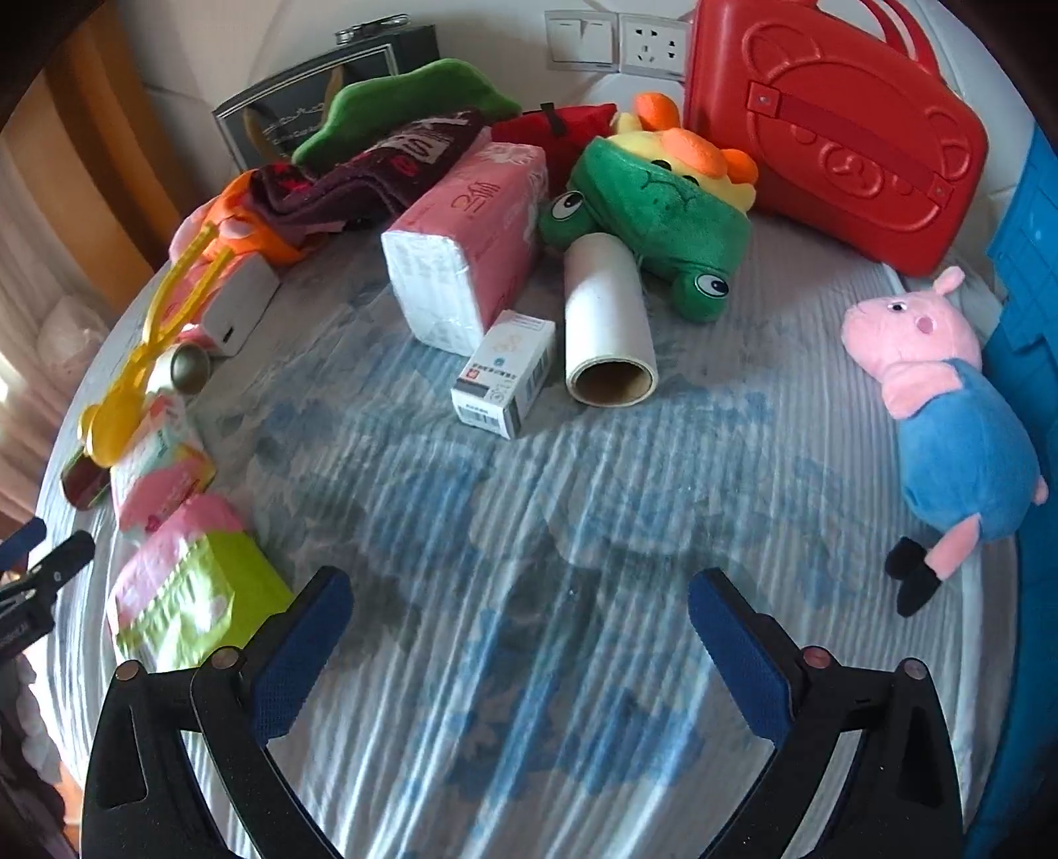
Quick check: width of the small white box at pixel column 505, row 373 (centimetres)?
4.0
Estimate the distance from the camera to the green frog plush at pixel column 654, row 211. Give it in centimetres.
18.9
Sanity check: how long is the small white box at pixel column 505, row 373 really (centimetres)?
6.7
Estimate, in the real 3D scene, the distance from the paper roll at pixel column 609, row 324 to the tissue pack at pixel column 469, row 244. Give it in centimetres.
7.6
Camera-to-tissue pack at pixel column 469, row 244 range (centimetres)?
16.9
